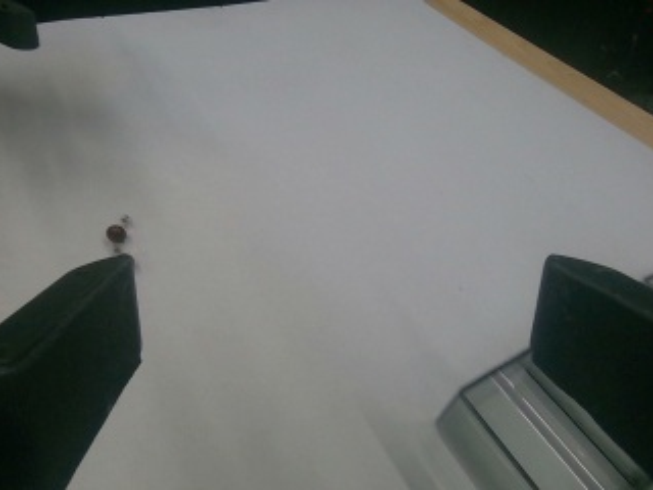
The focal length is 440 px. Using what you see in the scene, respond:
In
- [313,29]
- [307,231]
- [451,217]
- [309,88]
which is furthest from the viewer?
[313,29]

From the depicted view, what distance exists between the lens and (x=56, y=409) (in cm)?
6.0

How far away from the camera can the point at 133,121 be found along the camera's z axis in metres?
0.34

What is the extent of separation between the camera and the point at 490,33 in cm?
52.6

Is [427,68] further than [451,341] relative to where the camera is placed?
Yes

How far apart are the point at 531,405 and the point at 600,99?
13.75 inches

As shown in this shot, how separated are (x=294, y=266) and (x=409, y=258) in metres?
0.07

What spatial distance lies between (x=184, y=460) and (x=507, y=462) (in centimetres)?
13.9

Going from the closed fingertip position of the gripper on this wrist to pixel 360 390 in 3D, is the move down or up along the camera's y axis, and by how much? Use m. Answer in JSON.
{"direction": "down", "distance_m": 0.063}

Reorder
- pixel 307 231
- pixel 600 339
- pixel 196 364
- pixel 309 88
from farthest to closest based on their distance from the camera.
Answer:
pixel 309 88
pixel 307 231
pixel 196 364
pixel 600 339

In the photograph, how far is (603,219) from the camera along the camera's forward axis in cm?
32.6

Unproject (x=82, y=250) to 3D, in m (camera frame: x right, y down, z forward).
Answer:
(-0.144, 0.003, 0.248)

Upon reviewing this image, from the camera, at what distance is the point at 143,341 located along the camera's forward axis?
8.55 inches

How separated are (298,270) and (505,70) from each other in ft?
1.11

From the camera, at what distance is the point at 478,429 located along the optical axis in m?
0.21

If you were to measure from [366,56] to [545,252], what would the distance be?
270mm

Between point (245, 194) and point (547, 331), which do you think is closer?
point (547, 331)

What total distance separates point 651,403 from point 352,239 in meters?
0.21

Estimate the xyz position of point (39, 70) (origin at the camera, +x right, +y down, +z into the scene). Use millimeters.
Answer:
(-250, -152, 362)

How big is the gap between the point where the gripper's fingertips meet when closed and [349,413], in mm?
121

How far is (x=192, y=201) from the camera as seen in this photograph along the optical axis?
0.29m

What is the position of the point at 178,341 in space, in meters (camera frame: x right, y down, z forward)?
(-0.076, 0.050, 0.220)

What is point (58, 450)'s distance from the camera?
0.198 feet

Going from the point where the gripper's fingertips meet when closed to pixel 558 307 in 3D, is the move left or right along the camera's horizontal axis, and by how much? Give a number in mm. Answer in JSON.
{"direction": "right", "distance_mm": 46}

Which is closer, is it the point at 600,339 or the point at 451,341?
the point at 600,339

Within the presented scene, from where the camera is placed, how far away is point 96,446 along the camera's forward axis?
0.598 ft

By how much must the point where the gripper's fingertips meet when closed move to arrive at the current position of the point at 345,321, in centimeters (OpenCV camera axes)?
(1.1, 3.3, 13.0)
